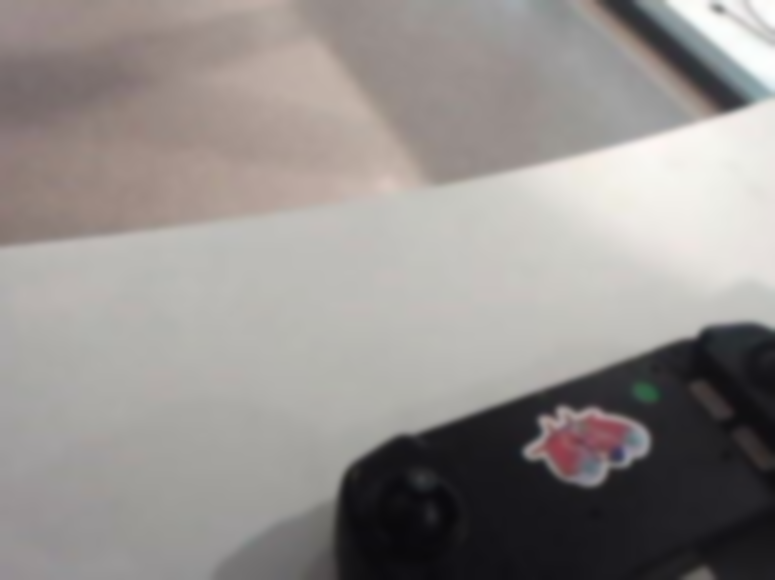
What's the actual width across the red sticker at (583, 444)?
To fit around the red sticker at (583, 444), the fingers should spread 3.7 cm.

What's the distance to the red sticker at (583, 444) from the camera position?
The camera depth at the red sticker at (583, 444) is 35.1 cm.

